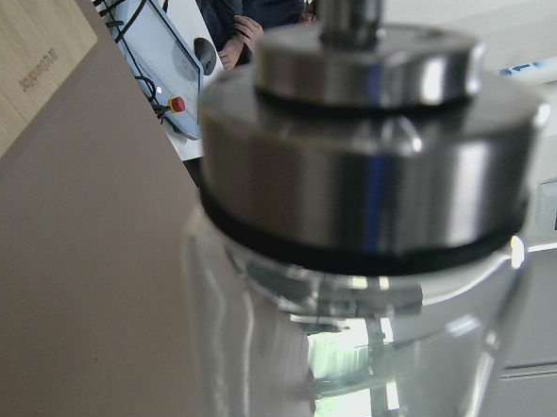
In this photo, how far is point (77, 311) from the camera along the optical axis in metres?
0.410

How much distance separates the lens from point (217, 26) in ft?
5.074

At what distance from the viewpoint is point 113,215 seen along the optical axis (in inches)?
19.38

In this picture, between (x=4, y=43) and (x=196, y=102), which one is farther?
(x=196, y=102)

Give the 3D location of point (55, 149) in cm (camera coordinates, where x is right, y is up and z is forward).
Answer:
(-21.7, 5.7, 42.5)

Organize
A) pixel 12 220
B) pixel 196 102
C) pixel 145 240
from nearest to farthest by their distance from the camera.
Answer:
pixel 12 220 < pixel 145 240 < pixel 196 102

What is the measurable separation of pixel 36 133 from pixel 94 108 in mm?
102

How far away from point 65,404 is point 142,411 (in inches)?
4.54

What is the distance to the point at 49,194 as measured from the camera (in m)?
0.405

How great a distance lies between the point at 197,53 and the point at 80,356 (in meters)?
0.857

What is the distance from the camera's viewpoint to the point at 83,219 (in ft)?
1.455

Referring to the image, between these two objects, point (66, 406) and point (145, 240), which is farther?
point (145, 240)

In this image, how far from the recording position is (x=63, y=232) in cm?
41.3

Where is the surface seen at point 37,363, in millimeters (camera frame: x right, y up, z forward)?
(-198, -128, 356)

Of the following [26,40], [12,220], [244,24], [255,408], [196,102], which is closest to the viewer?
[255,408]

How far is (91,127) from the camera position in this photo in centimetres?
48.4

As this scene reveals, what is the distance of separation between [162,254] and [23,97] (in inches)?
10.32

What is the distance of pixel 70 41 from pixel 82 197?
6.32 inches

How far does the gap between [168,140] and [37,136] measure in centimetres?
25.5

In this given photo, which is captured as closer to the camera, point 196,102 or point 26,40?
point 26,40

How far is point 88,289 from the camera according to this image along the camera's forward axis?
0.430 meters

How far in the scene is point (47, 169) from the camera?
410mm

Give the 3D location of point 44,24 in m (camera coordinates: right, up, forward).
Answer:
(-0.223, 0.176, 0.418)
